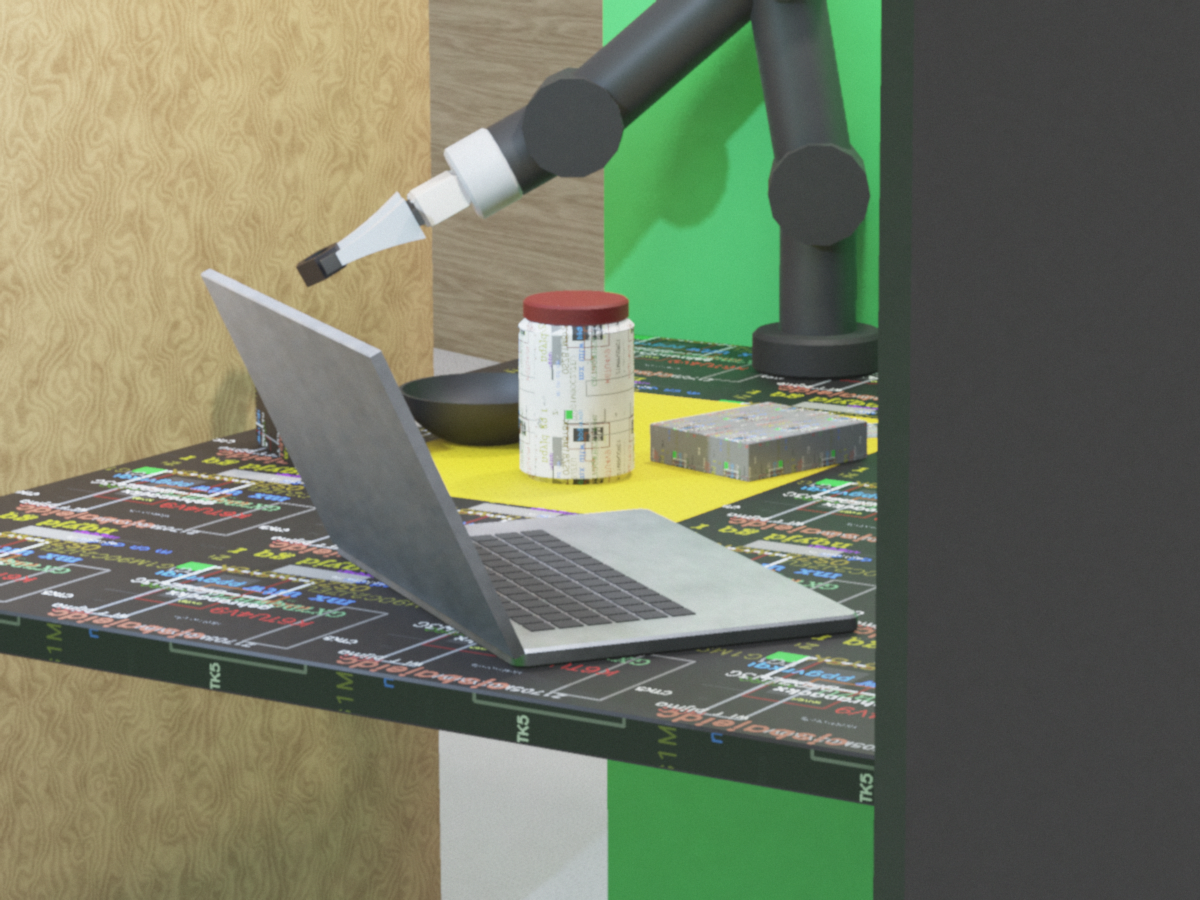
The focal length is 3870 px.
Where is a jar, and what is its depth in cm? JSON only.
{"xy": [576, 387], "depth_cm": 284.9}
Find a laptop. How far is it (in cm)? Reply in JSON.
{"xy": [531, 564], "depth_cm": 256.1}
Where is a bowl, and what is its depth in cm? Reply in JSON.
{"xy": [467, 407], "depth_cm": 296.9}
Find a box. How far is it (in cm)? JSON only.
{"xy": [758, 441], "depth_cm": 287.6}
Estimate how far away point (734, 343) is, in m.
3.461
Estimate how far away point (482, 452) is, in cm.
299.0
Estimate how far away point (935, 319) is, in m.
2.106
